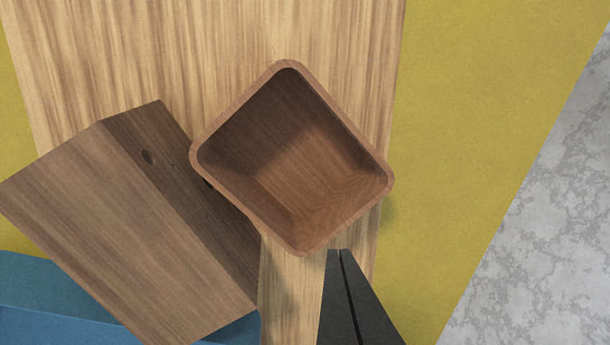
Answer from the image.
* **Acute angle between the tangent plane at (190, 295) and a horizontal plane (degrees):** 0
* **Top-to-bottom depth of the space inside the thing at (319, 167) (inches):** 2.1
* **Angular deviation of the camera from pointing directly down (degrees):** 21
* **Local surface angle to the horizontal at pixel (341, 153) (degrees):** 0
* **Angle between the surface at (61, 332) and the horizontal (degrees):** 0
